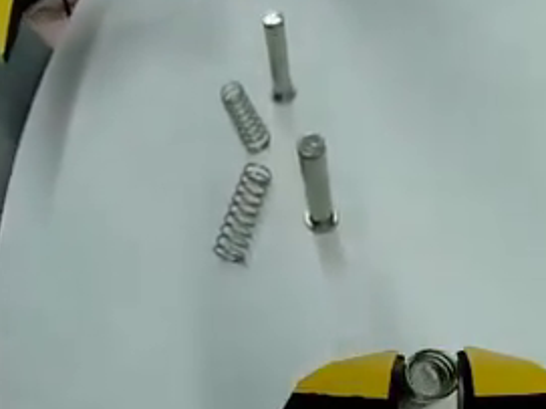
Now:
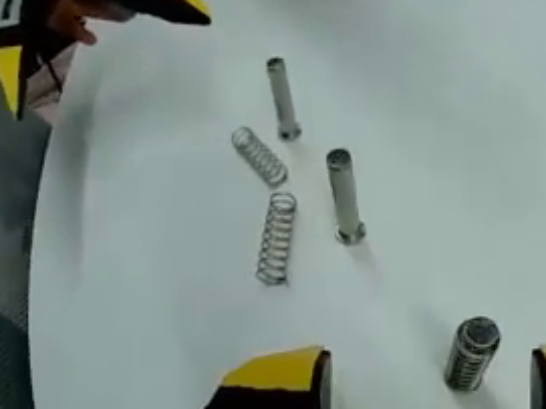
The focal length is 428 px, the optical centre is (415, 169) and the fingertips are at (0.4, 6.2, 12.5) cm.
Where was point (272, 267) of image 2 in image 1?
[233, 244]
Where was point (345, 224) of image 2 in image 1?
[316, 211]
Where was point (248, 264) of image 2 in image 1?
[208, 237]
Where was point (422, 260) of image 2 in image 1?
[394, 262]
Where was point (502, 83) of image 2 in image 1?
[525, 75]
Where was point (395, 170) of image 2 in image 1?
[387, 153]
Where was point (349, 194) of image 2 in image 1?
[321, 183]
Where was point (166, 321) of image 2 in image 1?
[118, 283]
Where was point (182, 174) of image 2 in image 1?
[165, 122]
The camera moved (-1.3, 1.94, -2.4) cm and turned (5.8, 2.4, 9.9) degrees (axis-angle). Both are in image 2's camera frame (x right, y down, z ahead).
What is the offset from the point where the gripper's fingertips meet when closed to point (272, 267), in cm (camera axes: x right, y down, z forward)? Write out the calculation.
Match in image 1: (233, 244)
Lens distortion: significant, but it mostly cancels in the depth
Corrected for the turn = (233, 244) rotated by (-5.8, -2.4, -9.9) degrees = (226, 325)
Shift in y = 325 - 267 = 58 px
Pixels from centre = 325 - 169 = 156 px
Depth = (focal length · move down - pixels from centre · move ahead) / shift = (428 · 1.94 - 156 · (-2.4)) / 58 = (830.32 - (-374.4)) / 58 = 1204.72 / 58 = 20.8 cm
Right of the camera ≈ -7.3 cm
Down from the camera ≈ 5.1 cm
From the fingertips = (right, down, depth) - fingertips = (-7.3, 5.1, 20.8) - (0.4, 6.2, 12.5) = (-7.7, -1.1, 8.3) cm
Between the fingers? no
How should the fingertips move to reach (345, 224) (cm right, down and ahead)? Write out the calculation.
Match in image 1: (316, 211)
Lens distortion: small
Corrected for the turn = (316, 211) rotated by (-5.8, -2.4, -9.9) degrees = (308, 274)
Shift in y = 274 - 224 = 50 px
Pixels from centre = 274 - 169 = 105 px
Depth = (focal length · move down - pixels from centre · move ahead) / shift = (428 · 1.94 - 105 · (-2.4)) / 50 = (830.32 - (-252)) / 50 = 1082.32 / 50 = 21.6 cm
Right of the camera = (x - centre x) · depth / focal length = (345 - 415) · 21.6 / 428 = -3.5 cm
Down from the camera = (y - centre y) · depth / focal length = (224 - 169) · 21.6 / 428 = 2.8 cm
From the fingertips = (right, down, depth) - fingertips = (-3.5, 2.8, 21.6) - (0.4, 6.2, 12.5) = (-3.9, -3.4, 9.1) cm
Between the fingers? no
